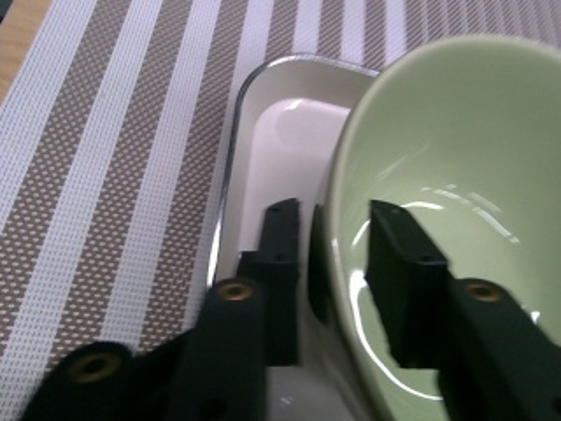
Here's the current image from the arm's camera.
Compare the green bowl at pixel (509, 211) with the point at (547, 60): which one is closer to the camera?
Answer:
point at (547, 60)
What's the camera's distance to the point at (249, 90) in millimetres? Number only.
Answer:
134
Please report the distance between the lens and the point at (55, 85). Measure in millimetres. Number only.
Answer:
136
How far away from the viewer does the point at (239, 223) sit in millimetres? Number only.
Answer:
132
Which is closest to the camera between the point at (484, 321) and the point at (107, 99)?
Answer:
point at (484, 321)
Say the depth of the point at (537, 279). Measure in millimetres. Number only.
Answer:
126
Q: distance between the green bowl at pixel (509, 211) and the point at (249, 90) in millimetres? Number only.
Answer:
105
